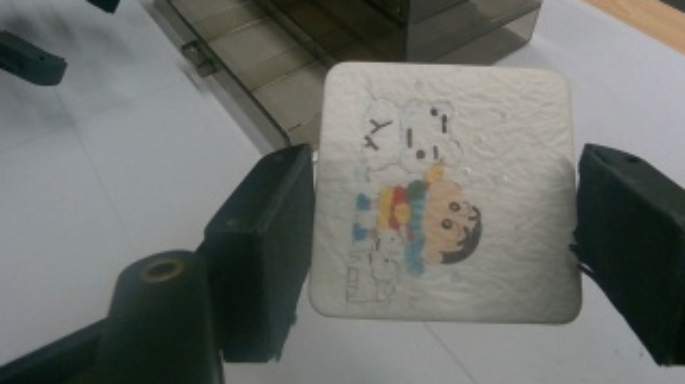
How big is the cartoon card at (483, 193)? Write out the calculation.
Real size ≈ 5.3 cm
Edge pixels: (316, 189), (574, 196)
Apparent size = √((574 − 316)² + (196 − 189)²) = 258 px
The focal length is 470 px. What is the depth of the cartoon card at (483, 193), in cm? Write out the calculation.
Distance = focal length × real size / apparent size = 470 × 5.3 / 258 = 9.7 cm
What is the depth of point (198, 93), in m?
0.315
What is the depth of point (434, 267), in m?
0.092
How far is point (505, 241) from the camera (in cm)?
9.4
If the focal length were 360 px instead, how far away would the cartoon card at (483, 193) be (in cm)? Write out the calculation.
Distance = focal length × real size / apparent size = 360 × 5.3 / 258 = 7.4 cm
